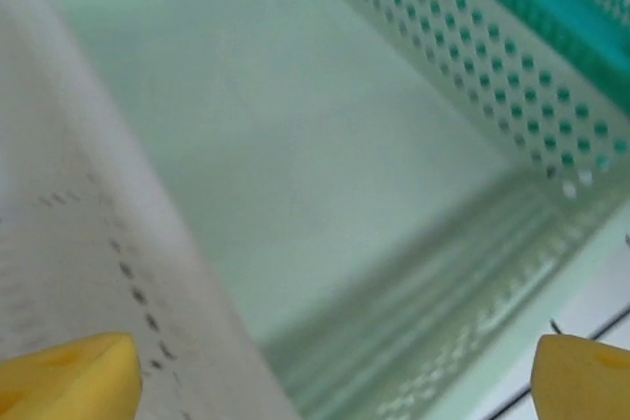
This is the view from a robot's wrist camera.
- Moving forward 6 centimeters along where it's aimed, does the hand stay short of the white basket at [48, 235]? Yes or no?
- Yes
- Where is the white basket left-right relative to the gripper fingers, and how far?
- To line the gripper up with the white basket, it needs to move 14.0 centimeters to the left.
